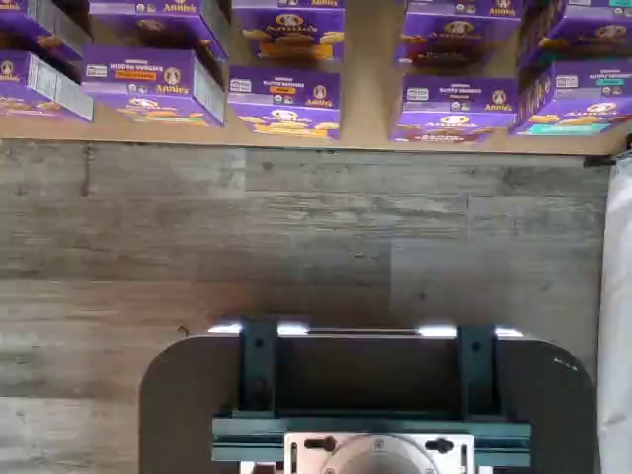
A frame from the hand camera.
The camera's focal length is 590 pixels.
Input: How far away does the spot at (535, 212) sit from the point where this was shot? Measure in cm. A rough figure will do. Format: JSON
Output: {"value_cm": 99}
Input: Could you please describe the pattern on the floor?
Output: The floor has a streaky wood-grain pattern in greyish-brown planks.
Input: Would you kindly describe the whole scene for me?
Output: Rows of purple Annie's boxes sit on a tan surface along the top of the picture, above a greyish-brown wood-look floor. At the bottom is a dark, rounded piece of equipment with dark rails and a silvery metal plate. A strip of something whitish runs down the right edge.
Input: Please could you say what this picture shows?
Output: It shows a view of purple Annie's boxes lined up beside a wood-look floor, with part of a dark mechanical device in the foreground.
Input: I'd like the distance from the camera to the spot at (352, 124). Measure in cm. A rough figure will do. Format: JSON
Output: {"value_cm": 92}
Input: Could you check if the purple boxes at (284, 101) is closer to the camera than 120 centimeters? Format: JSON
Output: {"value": true}
